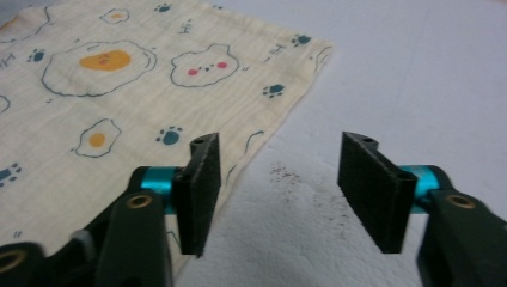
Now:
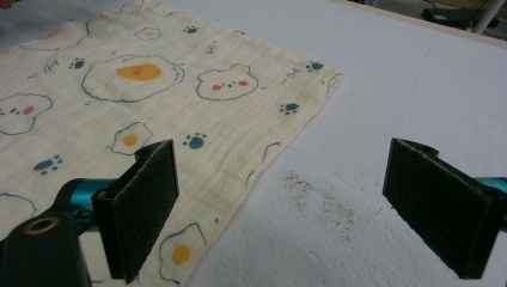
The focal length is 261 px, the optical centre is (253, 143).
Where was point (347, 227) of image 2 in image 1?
[341, 223]
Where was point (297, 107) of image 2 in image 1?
[282, 88]
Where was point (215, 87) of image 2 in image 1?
[191, 72]
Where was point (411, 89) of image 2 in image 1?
[409, 58]
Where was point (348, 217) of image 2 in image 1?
[342, 210]
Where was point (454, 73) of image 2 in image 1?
[457, 37]
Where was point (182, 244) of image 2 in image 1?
hidden
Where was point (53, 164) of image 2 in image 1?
[11, 174]
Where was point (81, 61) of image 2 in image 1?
[41, 53]
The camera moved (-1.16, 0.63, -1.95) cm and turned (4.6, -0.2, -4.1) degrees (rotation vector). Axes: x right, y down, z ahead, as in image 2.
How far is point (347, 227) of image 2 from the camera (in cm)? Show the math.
Match in image 1: (341, 223)
Lens distortion: small
With the camera's turn undone = (341, 223) rotated by (-4.6, 0.2, 4.1) degrees = (338, 253)
Parallax in y = 253 - 227 = 26 px
Pixels from centre = 253 - 143 = 110 px
Depth = (focal length * move down - pixels from centre * move ahead) / parallax = (261 * 0.63 - 110 * (-1.95)) / 26 = (164.43 - (-214.5)) / 26 = 378.93 / 26 = 14.6 cm
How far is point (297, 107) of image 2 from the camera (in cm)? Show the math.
Match in image 1: (282, 88)
Lens distortion: small
With the camera's turn undone = (282, 88) rotated by (-4.6, 0.2, 4.1) degrees = (286, 112)
Parallax in x = 286 - 297 = -11 px
Pixels from centre = 286 - 253 = 33 px
Depth = (focal length * move right - pixels from centre * move ahead) / parallax = (261 * (-1.16) - 33 * (-1.95)) / (-11) = (-302.76 - (-64.35)) / (-11) = -238.41 / (-11) = 21.7 cm
